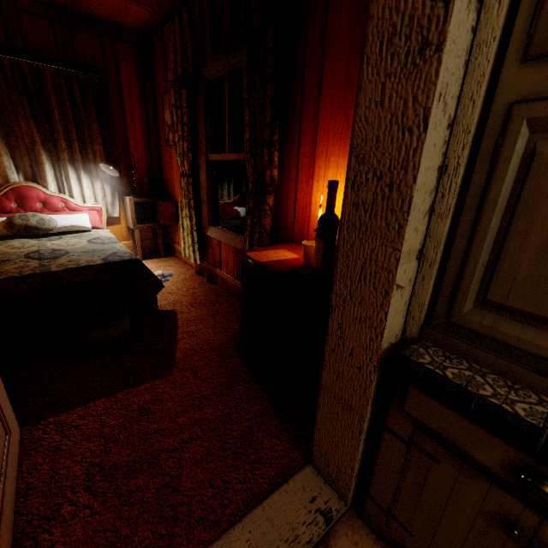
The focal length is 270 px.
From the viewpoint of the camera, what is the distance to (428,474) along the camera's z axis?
844 mm

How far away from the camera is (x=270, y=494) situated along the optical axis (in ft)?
3.92

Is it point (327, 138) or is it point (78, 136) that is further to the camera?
point (78, 136)

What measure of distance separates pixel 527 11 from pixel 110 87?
4.37 m

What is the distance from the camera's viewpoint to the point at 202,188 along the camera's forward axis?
3.10 metres

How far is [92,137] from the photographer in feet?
11.4

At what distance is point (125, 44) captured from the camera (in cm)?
351

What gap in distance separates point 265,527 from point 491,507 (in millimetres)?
788

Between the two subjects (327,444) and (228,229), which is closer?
(327,444)

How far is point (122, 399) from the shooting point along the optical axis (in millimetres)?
1646

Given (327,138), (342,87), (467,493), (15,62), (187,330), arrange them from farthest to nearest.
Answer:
1. (15,62)
2. (187,330)
3. (327,138)
4. (342,87)
5. (467,493)

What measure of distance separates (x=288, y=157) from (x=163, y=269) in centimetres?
254

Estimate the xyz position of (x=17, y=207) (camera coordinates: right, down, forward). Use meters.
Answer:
(-3.01, -0.78, 3.21)

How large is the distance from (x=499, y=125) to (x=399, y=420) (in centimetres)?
89

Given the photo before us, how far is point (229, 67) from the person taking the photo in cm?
237

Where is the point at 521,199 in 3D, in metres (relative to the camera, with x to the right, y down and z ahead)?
(0.61, -0.18, 0.67)

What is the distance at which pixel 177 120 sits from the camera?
3002 mm

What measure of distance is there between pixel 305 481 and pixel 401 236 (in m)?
1.15

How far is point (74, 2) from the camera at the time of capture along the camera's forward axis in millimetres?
2941

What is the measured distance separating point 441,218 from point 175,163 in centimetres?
367

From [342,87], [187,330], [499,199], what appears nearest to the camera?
[499,199]

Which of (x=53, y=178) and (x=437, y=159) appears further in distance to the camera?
(x=53, y=178)

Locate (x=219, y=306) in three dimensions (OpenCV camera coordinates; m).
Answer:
(-0.56, 0.34, 2.81)
